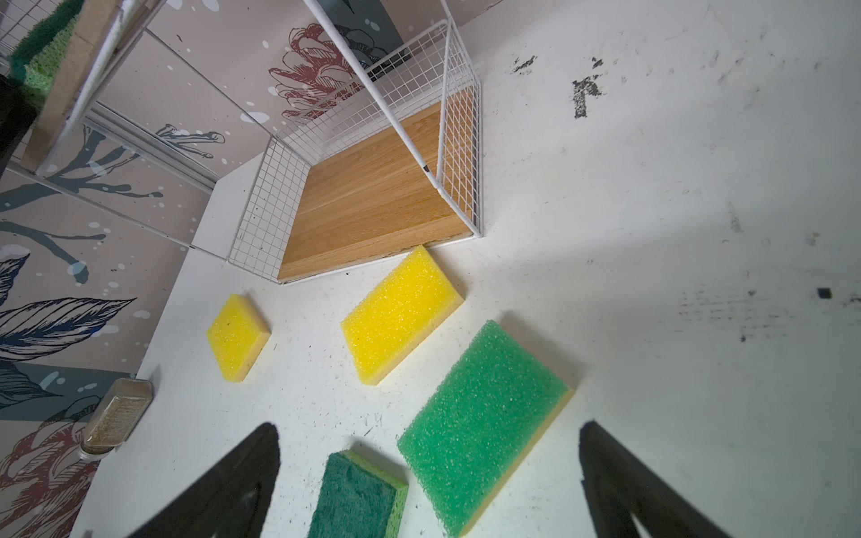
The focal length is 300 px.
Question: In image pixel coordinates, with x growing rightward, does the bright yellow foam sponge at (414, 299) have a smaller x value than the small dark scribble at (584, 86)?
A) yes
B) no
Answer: A

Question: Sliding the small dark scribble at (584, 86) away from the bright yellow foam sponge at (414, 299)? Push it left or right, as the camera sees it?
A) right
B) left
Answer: A

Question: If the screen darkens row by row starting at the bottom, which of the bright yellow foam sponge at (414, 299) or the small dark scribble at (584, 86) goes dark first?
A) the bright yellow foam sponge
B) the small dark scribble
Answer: A

